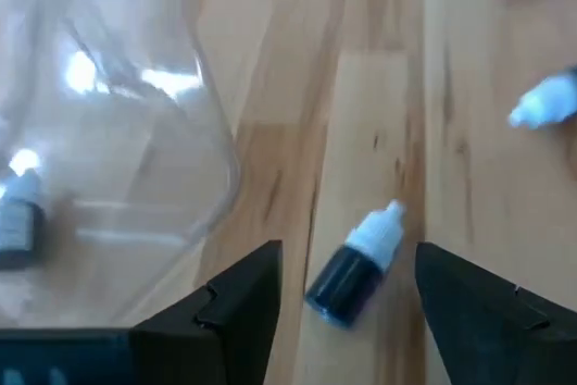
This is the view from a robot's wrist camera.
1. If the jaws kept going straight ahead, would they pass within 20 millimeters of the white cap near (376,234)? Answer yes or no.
Yes
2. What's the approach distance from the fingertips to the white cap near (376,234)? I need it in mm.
About 15 millimeters along the axis.
